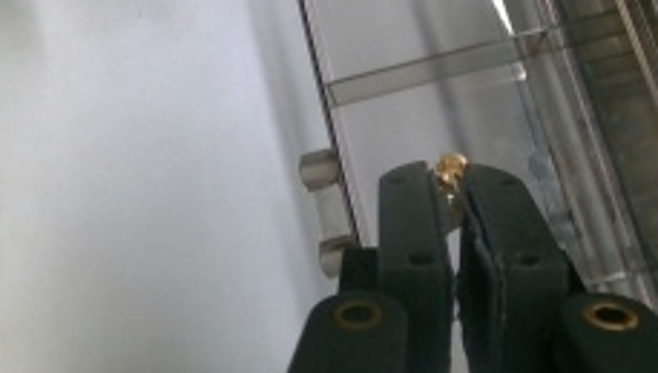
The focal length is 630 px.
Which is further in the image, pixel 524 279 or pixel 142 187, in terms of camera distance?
pixel 142 187

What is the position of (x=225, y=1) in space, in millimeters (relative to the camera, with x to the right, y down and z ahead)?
(-45, -83, 283)

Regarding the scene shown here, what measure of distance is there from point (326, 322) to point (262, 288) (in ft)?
0.602

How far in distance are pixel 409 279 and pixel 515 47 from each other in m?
0.211

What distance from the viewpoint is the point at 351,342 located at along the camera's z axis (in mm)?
67

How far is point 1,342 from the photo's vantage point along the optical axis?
258 millimetres

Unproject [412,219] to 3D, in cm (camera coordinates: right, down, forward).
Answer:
(1.2, 0.5, 8.8)

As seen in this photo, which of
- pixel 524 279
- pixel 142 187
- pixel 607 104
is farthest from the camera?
pixel 142 187

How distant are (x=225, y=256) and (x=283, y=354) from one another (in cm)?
4.5

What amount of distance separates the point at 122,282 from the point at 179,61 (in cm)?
9.6

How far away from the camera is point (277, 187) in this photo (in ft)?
0.852

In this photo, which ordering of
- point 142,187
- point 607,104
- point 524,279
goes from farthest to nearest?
point 142,187 → point 607,104 → point 524,279

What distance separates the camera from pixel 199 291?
0.253 metres

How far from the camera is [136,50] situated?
0.926 feet

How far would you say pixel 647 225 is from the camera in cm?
23.4

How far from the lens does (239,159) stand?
265mm

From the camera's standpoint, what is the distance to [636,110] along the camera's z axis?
24.4cm

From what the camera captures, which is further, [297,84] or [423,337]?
[297,84]

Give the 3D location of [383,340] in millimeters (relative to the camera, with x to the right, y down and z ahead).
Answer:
(6, 16, 67)

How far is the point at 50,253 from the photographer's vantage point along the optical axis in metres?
0.264

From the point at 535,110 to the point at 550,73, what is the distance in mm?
17

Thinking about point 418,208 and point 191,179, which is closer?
point 418,208

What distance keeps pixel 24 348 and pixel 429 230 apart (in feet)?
0.731
